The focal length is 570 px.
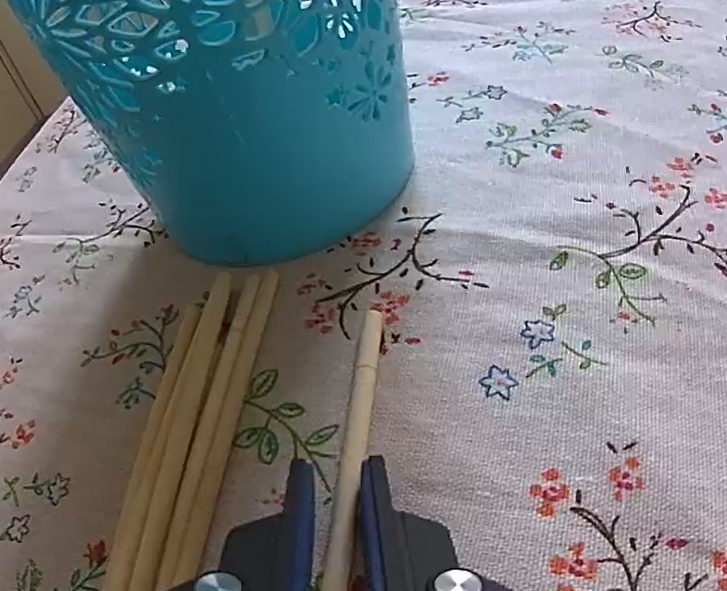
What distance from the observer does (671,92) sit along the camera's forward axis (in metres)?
0.206

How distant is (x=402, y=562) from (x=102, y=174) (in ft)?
0.804

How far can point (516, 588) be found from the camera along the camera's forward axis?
0.336ft

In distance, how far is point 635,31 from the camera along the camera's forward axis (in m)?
0.245

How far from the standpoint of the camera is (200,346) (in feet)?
0.538

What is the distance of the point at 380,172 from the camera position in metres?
0.182

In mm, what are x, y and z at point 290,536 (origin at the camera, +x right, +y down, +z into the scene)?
(-13, 42, 92)

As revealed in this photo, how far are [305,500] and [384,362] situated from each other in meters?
0.052

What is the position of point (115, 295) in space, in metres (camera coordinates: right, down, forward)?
(-0.090, -0.001, 0.195)

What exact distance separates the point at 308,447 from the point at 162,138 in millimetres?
92

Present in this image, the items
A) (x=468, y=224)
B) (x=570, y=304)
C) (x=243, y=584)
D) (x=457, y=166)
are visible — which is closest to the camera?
(x=243, y=584)

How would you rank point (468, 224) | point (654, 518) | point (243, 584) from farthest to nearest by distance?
point (468, 224) → point (654, 518) → point (243, 584)

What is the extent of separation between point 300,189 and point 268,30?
0.053m

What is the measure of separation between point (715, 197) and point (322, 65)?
13.2cm

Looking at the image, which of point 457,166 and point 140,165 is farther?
point 457,166

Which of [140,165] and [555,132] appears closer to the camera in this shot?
[140,165]

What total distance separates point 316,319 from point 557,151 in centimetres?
10.7

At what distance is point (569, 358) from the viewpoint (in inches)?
5.42

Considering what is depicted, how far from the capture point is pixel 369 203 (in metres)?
0.186

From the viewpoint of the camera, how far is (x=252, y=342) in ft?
0.539

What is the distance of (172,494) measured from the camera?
0.134 meters

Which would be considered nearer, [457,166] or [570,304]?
[570,304]

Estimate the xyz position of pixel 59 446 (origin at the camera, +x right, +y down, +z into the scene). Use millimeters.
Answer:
(-94, 45, 154)
